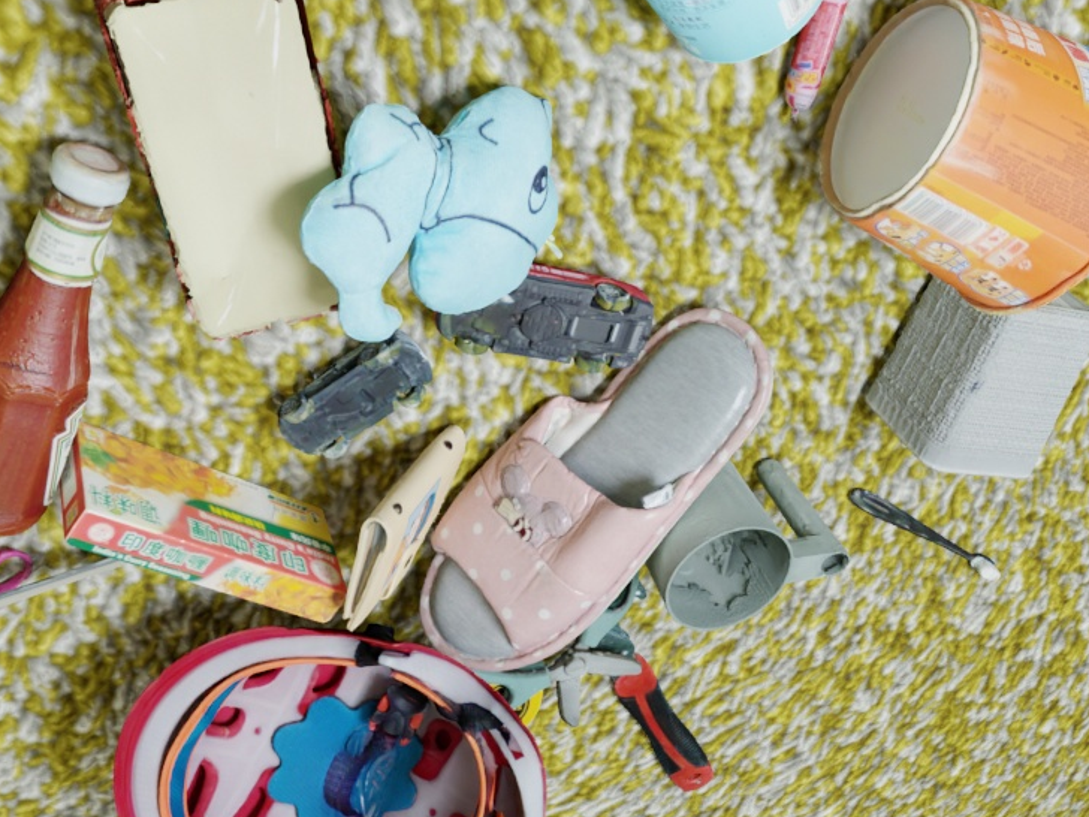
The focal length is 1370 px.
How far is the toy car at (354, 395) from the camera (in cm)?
75.1
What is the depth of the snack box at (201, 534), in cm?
74.9
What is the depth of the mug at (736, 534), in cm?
86.4
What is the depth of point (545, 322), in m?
0.729
